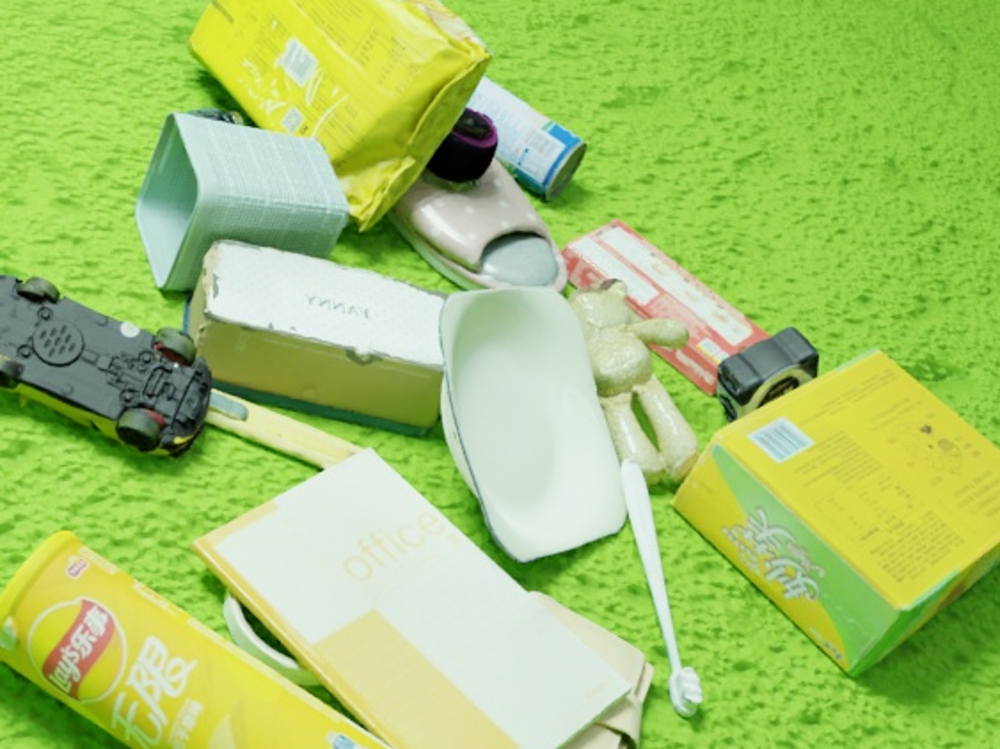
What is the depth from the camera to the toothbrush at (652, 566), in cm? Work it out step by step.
Edges: (631, 460), (691, 718)
Actual span parallel to the image plane ≈ 15.7 cm
Span in the image = sqrt((691 - 631)^2 + (718 - 460)^2) = 265 px
Focal length ≈ 1630 px
Distance from the camera = focal length * actual span / span in the image = 1630 * 15.7 / 265 = 96.6 cm
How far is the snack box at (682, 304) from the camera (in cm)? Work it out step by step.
Edges: (579, 236), (729, 356)
Actual span parallel to the image plane ≈ 14.0 cm
Span in the image = sqrt((729 - 579)^2 + (356 - 236)^2) = 192 px
Distance from the camera = focal length * actual span / span in the image = 1630 * 14.0 / 192 = 118.9 cm
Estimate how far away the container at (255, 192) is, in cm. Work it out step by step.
Edges: (135, 208), (349, 208)
Actual span parallel to the image plane ≈ 14.0 cm
Span in the image = 349 - 135 = 214 px
Distance from the camera = focal length * actual span / span in the image = 1630 * 14.0 / 214 = 106.6 cm
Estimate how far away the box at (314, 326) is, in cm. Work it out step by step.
Edges: (185, 311), (443, 368)
Actual span parallel to the image plane ≈ 16.5 cm
Span in the image = sqrt((443 - 185)^2 + (368 - 311)^2) = 264 px
Distance from the camera = focal length * actual span / span in the image = 1630 * 16.5 / 264 = 101.9 cm
